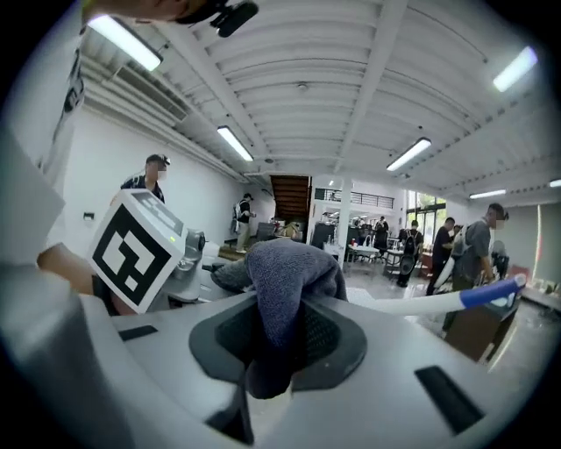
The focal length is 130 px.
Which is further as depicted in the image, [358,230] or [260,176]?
[260,176]

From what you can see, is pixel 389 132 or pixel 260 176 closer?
pixel 389 132

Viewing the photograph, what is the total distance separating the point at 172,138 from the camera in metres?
1.71

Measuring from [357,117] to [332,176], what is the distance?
6.638ft

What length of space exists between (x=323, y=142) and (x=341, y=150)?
1.311ft

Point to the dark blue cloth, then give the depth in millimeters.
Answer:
(286, 275), 78 millimeters

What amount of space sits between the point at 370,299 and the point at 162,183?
12.101 feet

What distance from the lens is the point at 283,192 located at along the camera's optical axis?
442.0cm

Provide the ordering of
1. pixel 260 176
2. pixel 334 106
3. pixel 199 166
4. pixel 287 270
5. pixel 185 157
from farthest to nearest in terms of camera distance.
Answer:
pixel 260 176, pixel 199 166, pixel 185 157, pixel 334 106, pixel 287 270

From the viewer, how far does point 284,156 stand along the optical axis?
2707mm

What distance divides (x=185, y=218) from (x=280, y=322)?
339.4 cm

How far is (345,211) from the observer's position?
3.30 metres

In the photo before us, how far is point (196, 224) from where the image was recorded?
297.4 centimetres

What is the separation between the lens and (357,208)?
4567 mm

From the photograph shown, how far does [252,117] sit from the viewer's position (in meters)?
1.85

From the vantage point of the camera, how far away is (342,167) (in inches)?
127.34

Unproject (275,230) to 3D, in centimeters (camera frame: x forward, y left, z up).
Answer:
(376.0, 16.7, -13.6)

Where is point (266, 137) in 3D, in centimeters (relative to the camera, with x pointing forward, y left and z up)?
(239.8, 31.4, 179.2)
